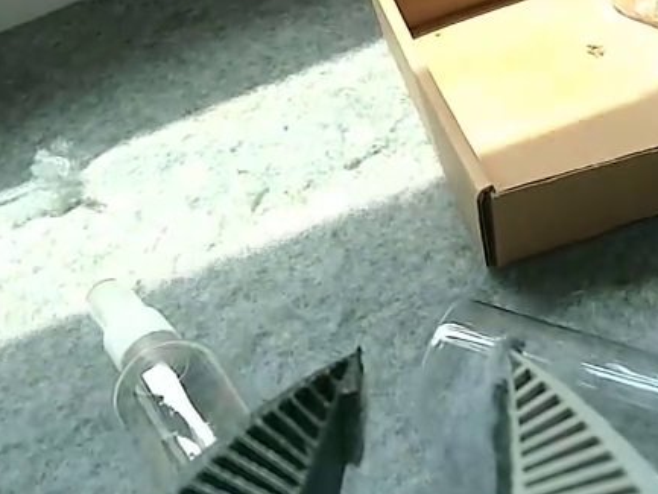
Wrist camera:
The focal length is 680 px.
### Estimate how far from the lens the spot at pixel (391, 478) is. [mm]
208

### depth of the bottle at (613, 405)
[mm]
202

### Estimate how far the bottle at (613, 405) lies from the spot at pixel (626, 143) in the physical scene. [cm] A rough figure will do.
11

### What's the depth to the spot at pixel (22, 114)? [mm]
378

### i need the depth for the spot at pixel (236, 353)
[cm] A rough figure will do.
25

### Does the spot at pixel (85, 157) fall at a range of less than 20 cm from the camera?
No

